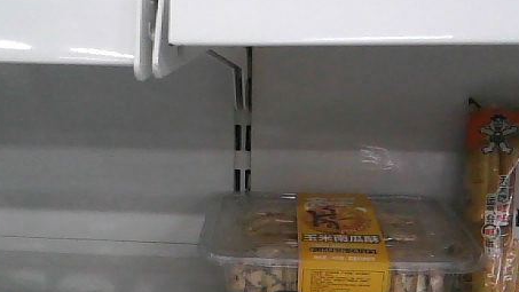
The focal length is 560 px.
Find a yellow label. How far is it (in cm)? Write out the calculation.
Pixel: (341, 258)
Edges: (299, 266), (390, 266)
Apparent size = 390 - 299 = 91 px
Physical size ≈ 7.2 cm
Depth = focal length * physical size / apparent size = 560 * 7.2 / 91 = 44.3 cm
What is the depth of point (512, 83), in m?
0.55
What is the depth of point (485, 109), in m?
0.54
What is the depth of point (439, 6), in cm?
18.8
